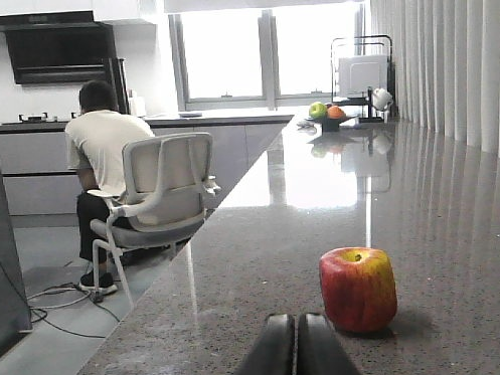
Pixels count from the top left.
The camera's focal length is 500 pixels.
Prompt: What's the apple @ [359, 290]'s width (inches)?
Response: 2.4

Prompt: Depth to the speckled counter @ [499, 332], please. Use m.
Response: 0.418

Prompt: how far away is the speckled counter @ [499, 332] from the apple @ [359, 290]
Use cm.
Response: 12.6

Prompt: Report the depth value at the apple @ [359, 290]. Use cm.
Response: 40.2

